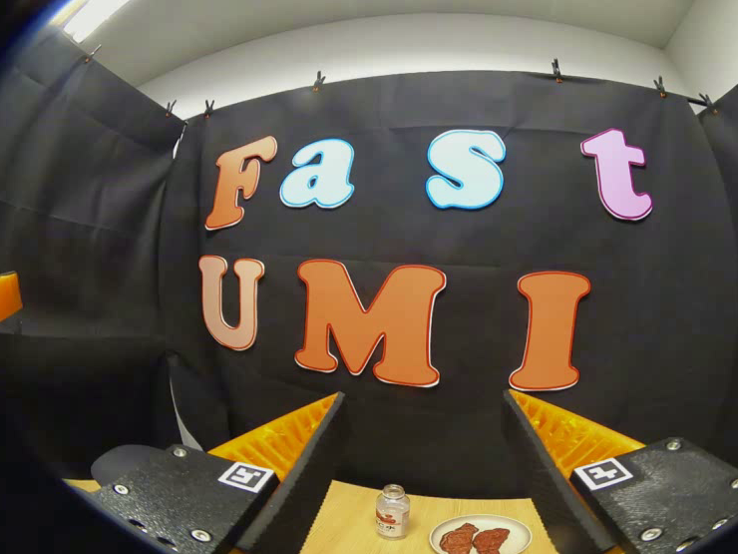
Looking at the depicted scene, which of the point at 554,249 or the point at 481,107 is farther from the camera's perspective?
the point at 481,107

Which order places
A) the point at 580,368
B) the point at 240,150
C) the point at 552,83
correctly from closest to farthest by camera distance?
the point at 580,368 → the point at 552,83 → the point at 240,150

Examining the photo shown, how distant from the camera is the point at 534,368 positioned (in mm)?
600

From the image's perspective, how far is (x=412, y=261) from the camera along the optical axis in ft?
2.33

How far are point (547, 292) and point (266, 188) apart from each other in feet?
2.61

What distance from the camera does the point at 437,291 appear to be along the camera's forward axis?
68.3cm

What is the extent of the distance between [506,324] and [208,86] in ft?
6.68

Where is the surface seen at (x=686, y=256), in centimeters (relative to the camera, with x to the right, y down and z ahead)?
(74.6, -3.7, 47.7)

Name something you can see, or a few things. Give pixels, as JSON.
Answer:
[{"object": "white plate", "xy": [481, 538]}, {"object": "small glass jar", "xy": [392, 513]}]

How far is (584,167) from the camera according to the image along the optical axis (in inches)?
23.32

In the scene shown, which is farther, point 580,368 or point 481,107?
point 481,107

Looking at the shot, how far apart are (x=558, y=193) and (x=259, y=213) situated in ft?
2.57

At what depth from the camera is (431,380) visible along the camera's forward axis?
2.206 feet

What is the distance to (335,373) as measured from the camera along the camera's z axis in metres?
0.75

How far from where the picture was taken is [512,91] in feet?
2.21

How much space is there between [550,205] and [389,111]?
1.702 ft

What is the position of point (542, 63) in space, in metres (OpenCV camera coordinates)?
(0.607, -0.903, 0.803)

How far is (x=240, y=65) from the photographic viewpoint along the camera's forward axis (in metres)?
1.34
